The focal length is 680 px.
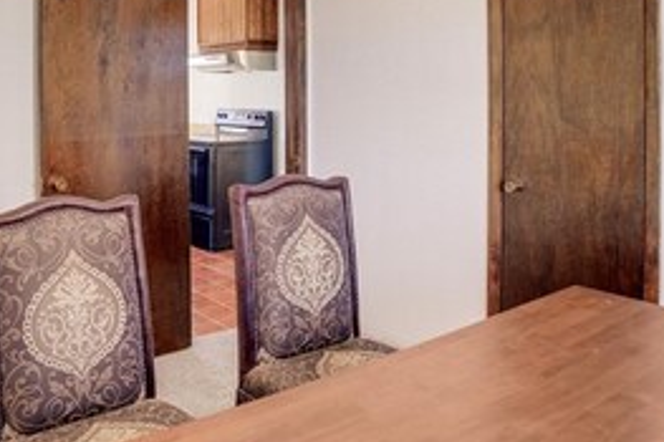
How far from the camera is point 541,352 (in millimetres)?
1725

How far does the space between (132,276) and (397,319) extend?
84.2 inches

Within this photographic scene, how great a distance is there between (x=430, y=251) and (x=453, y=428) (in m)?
2.23

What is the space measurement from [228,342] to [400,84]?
1640 millimetres

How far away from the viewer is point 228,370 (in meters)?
3.38

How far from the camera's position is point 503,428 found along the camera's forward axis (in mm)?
1364

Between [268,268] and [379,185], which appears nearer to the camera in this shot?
[268,268]

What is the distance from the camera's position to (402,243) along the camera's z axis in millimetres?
3677

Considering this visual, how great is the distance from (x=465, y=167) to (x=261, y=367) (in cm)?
163

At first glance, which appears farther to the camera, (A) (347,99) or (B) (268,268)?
(A) (347,99)

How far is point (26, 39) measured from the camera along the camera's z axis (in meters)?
2.87

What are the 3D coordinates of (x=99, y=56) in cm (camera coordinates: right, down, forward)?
(-111, -78, 301)

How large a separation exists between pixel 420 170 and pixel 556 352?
1893mm

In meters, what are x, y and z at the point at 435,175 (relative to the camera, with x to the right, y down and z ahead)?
(0.50, -0.25, 3.47)

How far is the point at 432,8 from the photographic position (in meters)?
3.31

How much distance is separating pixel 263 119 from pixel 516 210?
108 inches

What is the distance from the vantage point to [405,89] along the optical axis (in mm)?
3515

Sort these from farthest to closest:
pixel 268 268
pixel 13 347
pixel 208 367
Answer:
pixel 208 367, pixel 268 268, pixel 13 347

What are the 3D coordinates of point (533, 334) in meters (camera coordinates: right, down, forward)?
(0.49, 0.26, 1.84)

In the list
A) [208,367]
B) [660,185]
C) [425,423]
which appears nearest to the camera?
[425,423]

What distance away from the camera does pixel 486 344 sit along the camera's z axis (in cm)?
176

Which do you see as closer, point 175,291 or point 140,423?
point 140,423

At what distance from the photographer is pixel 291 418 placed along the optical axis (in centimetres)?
136
